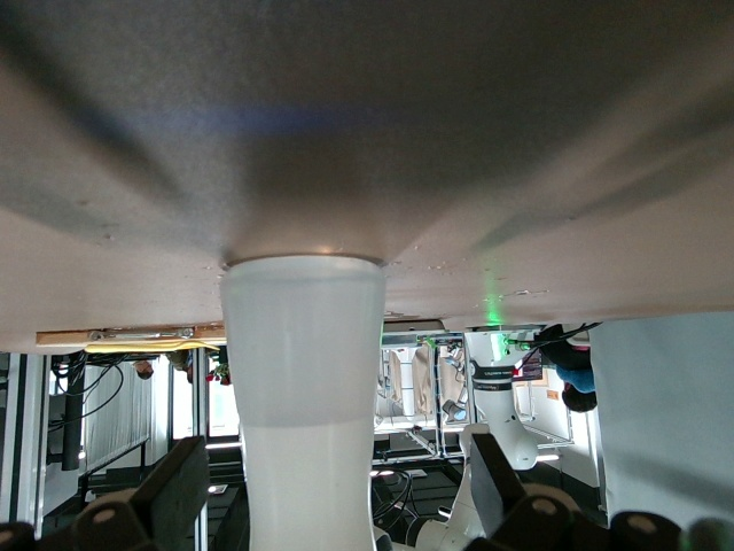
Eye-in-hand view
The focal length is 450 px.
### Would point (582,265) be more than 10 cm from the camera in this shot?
yes

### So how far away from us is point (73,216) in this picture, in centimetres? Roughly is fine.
Point (73,216) sits about 11 cm away.

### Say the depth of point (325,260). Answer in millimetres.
The depth is 170 mm.

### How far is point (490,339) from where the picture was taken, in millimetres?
The depth is 1286 mm.

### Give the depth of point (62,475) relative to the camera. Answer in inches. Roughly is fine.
The camera is 47 in from point (62,475).

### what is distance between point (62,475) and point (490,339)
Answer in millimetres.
Roughly 1244 mm in a straight line.

